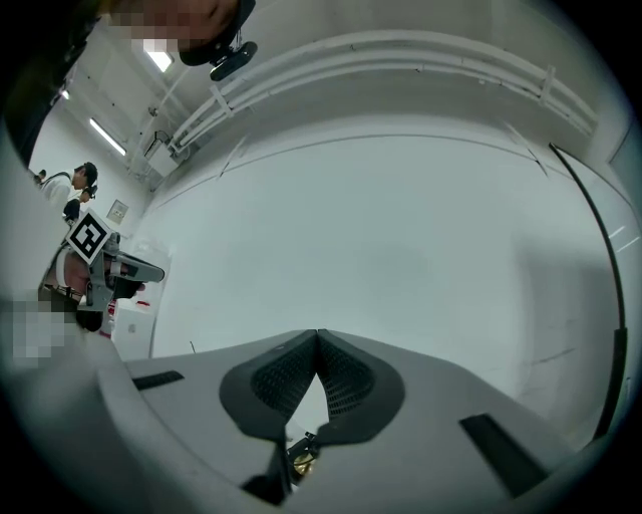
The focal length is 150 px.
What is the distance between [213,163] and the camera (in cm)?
159.2

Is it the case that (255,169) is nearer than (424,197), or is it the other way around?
(424,197)

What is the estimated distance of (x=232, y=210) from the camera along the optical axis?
2.924ft

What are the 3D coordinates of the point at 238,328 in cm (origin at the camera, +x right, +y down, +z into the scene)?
(-31.9, 30.0, 52.3)

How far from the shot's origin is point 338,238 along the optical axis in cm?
55.7

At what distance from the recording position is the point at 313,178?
0.765 metres

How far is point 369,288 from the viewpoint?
1.467 ft

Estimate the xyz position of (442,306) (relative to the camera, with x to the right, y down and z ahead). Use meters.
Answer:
(0.361, 0.156, 0.354)

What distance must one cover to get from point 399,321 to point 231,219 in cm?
99.3

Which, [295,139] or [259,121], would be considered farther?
[259,121]

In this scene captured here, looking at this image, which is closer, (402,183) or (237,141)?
(402,183)

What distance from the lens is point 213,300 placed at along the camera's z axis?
0.626 metres

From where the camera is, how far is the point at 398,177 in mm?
599

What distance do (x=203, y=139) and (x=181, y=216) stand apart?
2.357m

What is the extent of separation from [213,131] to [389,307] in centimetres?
385.7

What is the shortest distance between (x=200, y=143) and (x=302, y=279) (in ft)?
12.555

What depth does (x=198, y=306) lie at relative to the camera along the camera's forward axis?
2.115ft
